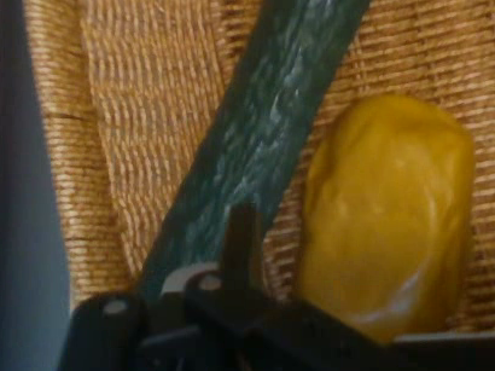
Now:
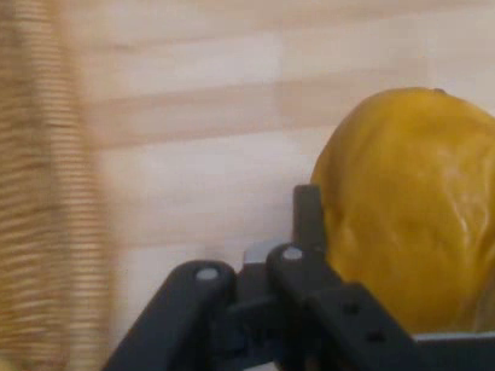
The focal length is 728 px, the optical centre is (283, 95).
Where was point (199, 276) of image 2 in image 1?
on the gripper
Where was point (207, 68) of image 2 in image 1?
out of view
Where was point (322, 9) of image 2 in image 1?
out of view
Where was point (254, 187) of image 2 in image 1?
out of view
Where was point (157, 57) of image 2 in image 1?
out of view
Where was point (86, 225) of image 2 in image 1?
out of view
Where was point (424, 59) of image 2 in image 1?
out of view
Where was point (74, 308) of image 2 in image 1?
out of view
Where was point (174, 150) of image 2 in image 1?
out of view
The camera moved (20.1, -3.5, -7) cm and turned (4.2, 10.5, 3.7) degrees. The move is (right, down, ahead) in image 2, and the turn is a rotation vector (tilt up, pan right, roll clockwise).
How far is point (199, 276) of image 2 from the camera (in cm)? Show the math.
Same point in image 1: it moves with the camera, so can't triangulate
Estimated depth: about 13.2 cm
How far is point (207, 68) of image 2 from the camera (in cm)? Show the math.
Same point in image 1: out of view, so can't triangulate
Estimated depth: about 34.7 cm
